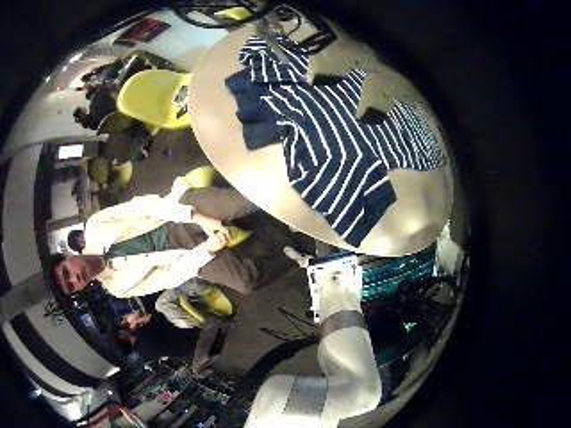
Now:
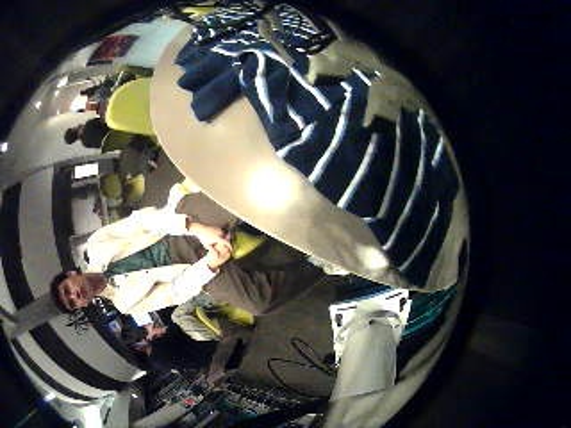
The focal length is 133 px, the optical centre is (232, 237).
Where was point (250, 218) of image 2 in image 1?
[269, 210]
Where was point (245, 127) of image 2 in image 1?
[273, 162]
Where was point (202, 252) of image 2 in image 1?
[198, 239]
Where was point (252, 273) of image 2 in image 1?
[242, 259]
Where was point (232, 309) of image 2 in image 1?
[213, 299]
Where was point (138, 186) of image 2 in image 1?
[125, 172]
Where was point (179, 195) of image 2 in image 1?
[182, 187]
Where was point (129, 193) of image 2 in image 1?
[114, 179]
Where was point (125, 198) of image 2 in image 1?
[110, 184]
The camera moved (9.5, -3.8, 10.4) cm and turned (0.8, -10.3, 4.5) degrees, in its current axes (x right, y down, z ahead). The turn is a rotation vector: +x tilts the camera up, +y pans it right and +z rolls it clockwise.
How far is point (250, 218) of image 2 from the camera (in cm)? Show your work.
Match in image 1: (269, 210)
Lens distortion: small
Without the rotation = (269, 210) rotated by (-0.8, 10.3, -4.5) degrees = (294, 206)
Parallax in x = 294 − 250 = 44 px
Pixels from centre = 294 − 232 = 62 px
Depth = (focal length × move right − pixels from centre × move ahead) / parallax = (133 × 9.5 − 62 × 10.4) / 44 = (1263.5 − 644.8) / 44 = 618.7 / 44 = 14.1 cm
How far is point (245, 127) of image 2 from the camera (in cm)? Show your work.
Match in image 1: (273, 162)
Lens distortion: too large to triangulate
Depth ≈ 11.0 cm
